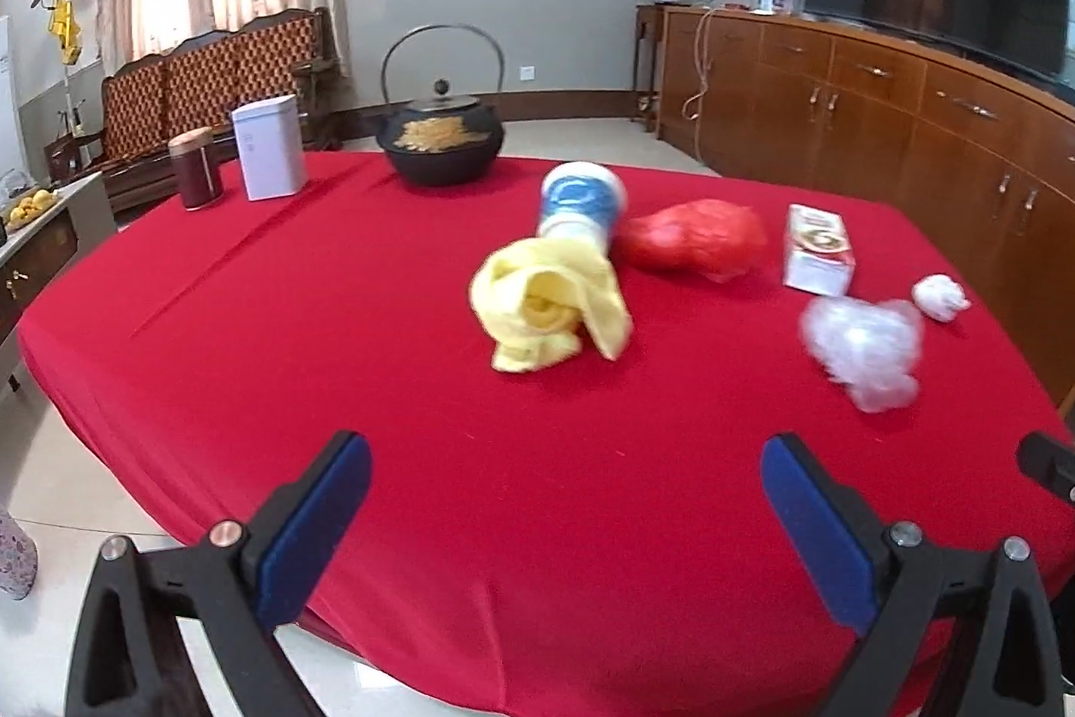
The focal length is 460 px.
Q: Pick the nearer of the yellow cloth and the tipped blue-and-white cup.
A: the yellow cloth
Q: Could you estimate how far the black iron kettle is from the camera?
A: around 471mm
Q: How far back from the lens is the red plastic bag?
A: around 333mm
Q: which is nearer, the small white paper wad or the white tin
A: the small white paper wad
Q: open gripper how much for the red plastic bag?
A: around 58mm
Q: Which is farther out, the dark red canister or the bench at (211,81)?
A: the bench
